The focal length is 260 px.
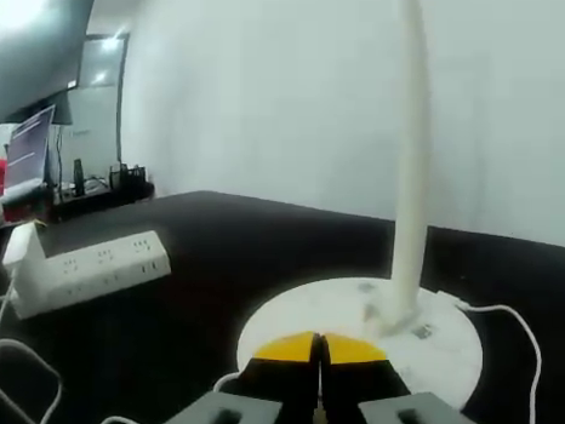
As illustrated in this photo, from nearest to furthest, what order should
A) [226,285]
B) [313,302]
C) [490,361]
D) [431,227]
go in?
1. [490,361]
2. [313,302]
3. [226,285]
4. [431,227]

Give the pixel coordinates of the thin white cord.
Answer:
[537,353]

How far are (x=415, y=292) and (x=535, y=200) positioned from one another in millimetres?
314

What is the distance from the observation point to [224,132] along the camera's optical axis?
2.458ft

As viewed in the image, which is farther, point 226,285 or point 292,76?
point 292,76

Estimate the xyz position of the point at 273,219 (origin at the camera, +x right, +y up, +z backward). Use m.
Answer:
(-0.016, -0.014, -0.457)

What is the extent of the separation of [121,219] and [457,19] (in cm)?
76.8

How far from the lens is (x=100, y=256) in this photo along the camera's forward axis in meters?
0.22

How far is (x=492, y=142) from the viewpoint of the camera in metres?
0.28

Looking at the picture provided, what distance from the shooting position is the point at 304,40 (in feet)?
1.57

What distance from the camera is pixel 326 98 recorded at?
0.47 m

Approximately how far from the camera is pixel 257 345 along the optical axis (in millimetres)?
136

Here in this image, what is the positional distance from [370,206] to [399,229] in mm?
340

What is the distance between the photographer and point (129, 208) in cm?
62.9

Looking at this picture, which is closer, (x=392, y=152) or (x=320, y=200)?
(x=392, y=152)

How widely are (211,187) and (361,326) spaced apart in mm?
794

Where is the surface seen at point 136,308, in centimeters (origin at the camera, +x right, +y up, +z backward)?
(-13.1, -8.2, -18.8)

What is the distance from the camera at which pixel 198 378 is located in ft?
0.39
